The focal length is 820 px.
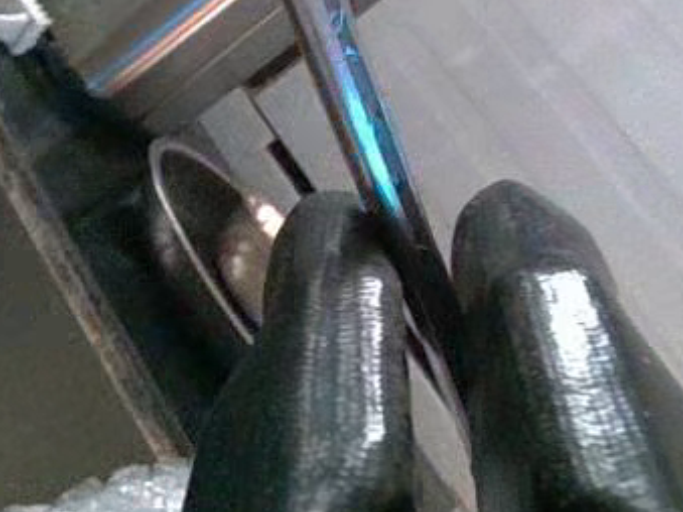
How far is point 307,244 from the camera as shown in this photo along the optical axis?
0.272ft

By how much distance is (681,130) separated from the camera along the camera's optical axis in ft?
2.10

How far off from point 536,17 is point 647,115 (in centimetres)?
12.8

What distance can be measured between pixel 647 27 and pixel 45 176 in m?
0.52

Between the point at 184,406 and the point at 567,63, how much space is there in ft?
1.59

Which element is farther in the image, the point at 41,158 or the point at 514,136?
the point at 514,136

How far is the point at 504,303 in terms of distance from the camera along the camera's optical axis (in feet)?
0.23

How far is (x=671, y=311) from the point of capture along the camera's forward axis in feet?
2.08

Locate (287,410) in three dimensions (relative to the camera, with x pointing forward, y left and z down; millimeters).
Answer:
(63, 4, 12)

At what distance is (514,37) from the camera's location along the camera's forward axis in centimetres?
68.2

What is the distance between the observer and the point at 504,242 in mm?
80

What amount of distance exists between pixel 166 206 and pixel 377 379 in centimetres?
30.1

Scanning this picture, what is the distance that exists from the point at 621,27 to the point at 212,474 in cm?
67.5

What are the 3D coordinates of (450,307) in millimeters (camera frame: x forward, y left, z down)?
(85, -11, 5)

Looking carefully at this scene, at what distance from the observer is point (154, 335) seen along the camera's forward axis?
1.102 ft

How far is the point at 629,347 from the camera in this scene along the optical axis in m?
0.07

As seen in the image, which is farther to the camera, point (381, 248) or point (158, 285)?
point (158, 285)

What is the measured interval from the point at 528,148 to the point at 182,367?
1.402 feet

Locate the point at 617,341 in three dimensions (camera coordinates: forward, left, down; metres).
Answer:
(0.065, -0.022, 0.007)

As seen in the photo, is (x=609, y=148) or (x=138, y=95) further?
(x=609, y=148)

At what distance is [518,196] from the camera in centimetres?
9.0

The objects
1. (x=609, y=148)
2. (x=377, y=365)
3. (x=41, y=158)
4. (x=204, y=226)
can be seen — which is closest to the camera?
(x=377, y=365)

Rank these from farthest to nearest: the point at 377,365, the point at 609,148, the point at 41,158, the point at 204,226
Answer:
the point at 609,148 > the point at 204,226 > the point at 41,158 > the point at 377,365
